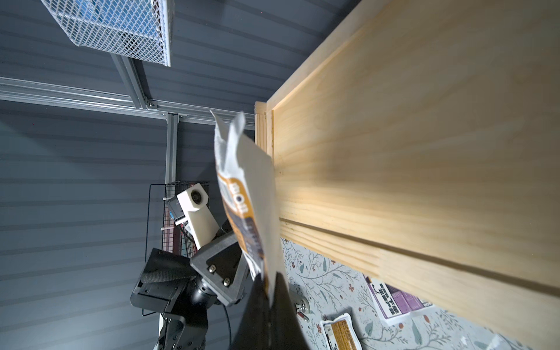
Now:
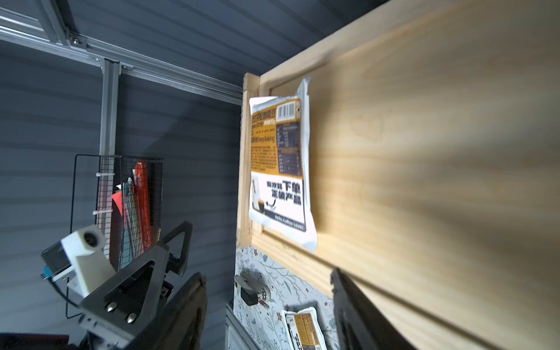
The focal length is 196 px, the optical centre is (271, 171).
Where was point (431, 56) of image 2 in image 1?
[345, 69]
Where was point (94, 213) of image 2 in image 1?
[162, 230]
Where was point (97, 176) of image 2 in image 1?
[163, 200]
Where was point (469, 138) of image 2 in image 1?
[366, 114]
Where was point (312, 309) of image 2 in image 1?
[347, 315]
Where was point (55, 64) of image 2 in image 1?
[138, 122]
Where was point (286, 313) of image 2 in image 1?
[324, 323]
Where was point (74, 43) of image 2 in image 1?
[150, 106]
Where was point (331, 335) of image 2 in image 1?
[369, 343]
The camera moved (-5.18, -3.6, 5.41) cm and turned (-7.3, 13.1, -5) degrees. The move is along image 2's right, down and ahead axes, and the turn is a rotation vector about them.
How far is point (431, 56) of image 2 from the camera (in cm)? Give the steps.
In image 1: (345, 69)
Lens distortion: small, but non-square pixels can throw off triangulation
Depth ≈ 10.0 cm
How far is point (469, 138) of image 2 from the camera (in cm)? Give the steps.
In image 1: (366, 114)
Lens distortion: small
Corrected for the turn = (366, 114) rotated by (7.3, -13.1, 5) degrees = (323, 98)
Disparity in x = 323 − 469 = -146 px
Pixels from centre = 323 − 271 = 52 px
Depth = (focal length × move right − pixels from centre × move ahead) ÷ disparity = (196 × (-5.18) − 52 × 5.41) ÷ (-146) = (-1015.28 − 281.32) ÷ (-146) = -1296.6 ÷ (-146) = 8.9 cm
